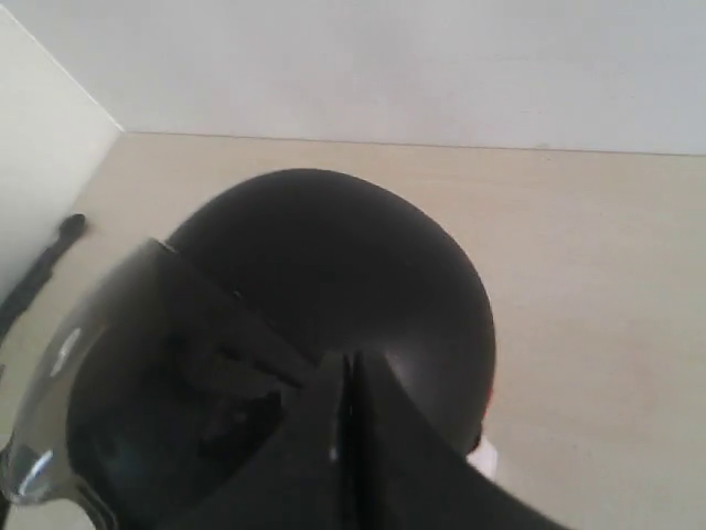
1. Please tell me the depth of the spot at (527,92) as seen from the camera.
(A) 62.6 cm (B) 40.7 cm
A
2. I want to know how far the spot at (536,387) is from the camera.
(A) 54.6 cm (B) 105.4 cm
A
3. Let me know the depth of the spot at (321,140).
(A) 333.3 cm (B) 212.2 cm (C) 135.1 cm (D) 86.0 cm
D
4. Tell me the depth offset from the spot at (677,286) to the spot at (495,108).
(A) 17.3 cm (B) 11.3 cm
B
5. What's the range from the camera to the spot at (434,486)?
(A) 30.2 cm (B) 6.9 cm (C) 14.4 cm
B
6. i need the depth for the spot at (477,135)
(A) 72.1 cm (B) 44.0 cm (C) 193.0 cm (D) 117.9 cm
A
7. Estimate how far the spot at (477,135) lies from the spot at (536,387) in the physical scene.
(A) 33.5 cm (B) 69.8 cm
A
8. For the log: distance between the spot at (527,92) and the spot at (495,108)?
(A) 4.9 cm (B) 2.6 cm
A
